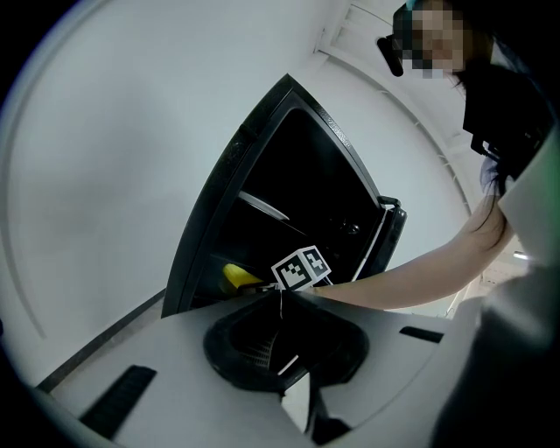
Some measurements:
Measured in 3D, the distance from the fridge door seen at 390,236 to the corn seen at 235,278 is 40 cm.
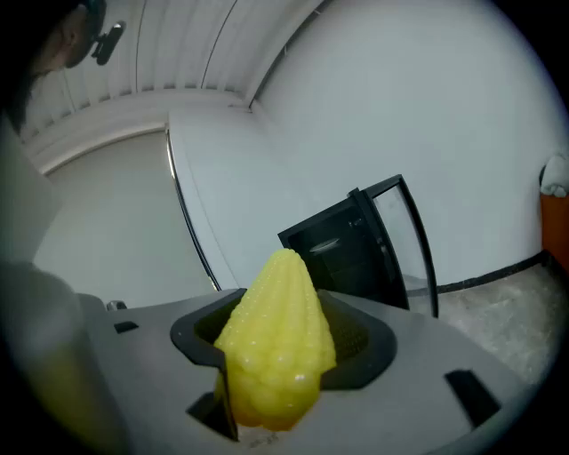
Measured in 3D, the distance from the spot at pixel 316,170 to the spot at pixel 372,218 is 89 cm.
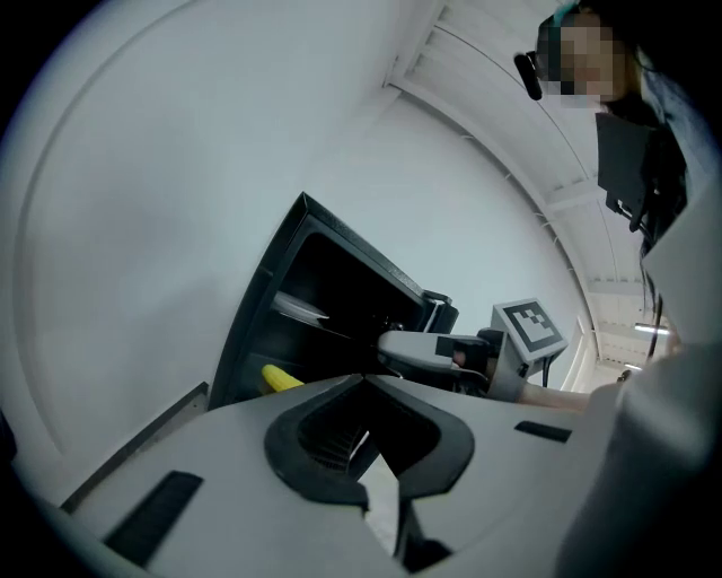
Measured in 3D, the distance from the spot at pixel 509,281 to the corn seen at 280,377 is 175 cm.
